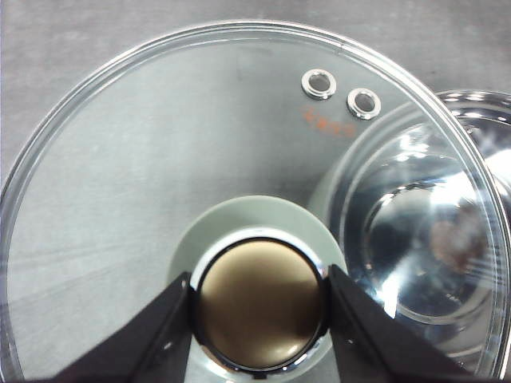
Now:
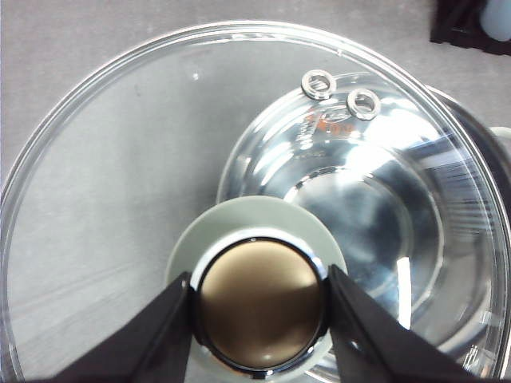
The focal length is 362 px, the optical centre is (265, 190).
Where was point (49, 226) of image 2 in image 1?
[140, 191]
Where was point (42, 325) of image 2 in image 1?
[119, 283]
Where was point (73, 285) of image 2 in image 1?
[153, 250]
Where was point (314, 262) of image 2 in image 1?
moved
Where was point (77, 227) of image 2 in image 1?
[165, 197]
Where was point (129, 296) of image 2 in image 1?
hidden
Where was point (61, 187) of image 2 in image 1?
[156, 156]
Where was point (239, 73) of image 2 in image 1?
[341, 72]
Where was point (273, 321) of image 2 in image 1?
on the gripper
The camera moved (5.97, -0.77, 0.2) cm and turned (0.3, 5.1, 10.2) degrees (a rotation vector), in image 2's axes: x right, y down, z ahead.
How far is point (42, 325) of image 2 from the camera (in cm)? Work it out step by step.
Same point in image 1: (119, 283)
Lens distortion: small
With the camera's turn undone = (119, 283) rotated by (-0.3, -5.1, -10.2) degrees = (100, 317)
Parallax in x = 100 − 42 = 58 px
Pixels from centre = 100 − 265 = -165 px
Depth = (focal length × move right − pixels from centre × move ahead) ÷ parallax = (362 × 5.97 − (-165) × 0.2) ÷ 58 = (2161.14 − (-33)) ÷ 58 = 2194.14 ÷ 58 = 37.8 cm
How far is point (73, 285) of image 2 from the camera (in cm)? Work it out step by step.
Same point in image 1: (153, 250)
Lens distortion: small
With the camera's turn undone = (153, 250) rotated by (-0.3, -5.1, -10.2) degrees = (130, 276)
Parallax in x = 130 − 73 = 57 px
Pixels from centre = 130 − 265 = -135 px
Depth = (focal length × move right − pixels from centre × move ahead) ÷ parallax = (362 × 5.97 − (-135) × 0.2) ÷ 57 = (2161.14 − (-27)) ÷ 57 = 2188.14 ÷ 57 = 38.4 cm
